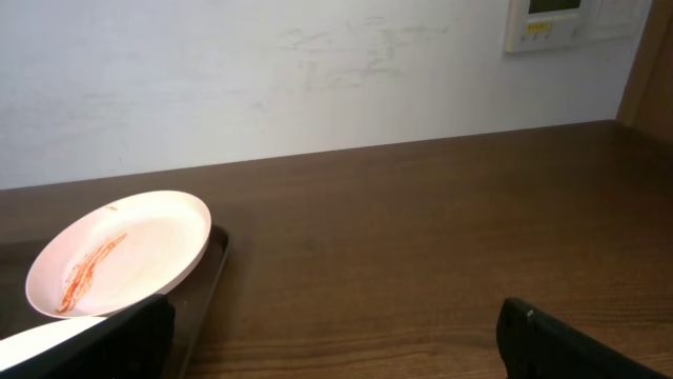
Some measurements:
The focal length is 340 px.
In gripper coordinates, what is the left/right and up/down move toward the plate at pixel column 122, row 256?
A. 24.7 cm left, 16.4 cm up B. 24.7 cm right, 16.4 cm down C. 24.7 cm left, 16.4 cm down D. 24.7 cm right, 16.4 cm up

C. 24.7 cm left, 16.4 cm down

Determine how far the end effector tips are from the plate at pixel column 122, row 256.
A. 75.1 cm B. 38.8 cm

B. 38.8 cm

